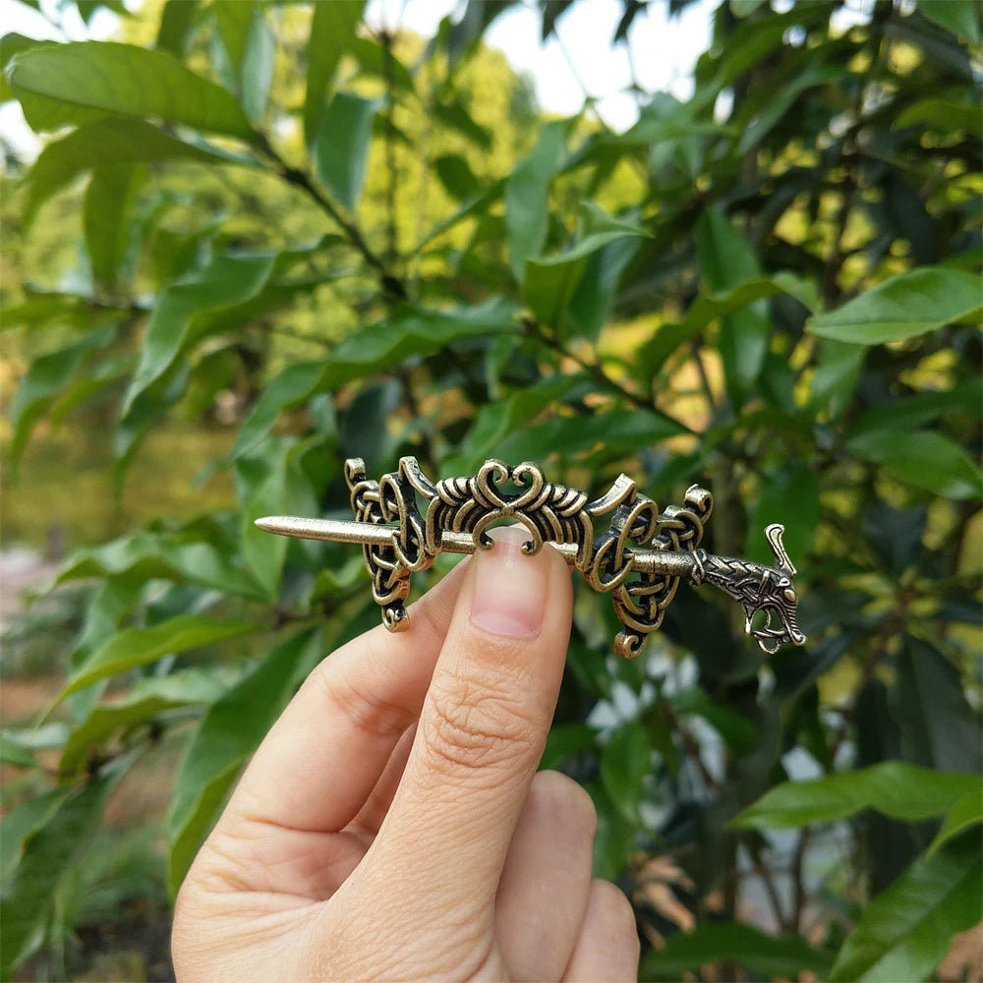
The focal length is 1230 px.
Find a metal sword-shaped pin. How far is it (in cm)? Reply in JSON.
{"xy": [566, 528], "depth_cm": 22.9}
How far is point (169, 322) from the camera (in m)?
0.28
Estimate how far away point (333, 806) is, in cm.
26.8
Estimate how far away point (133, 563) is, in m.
0.30
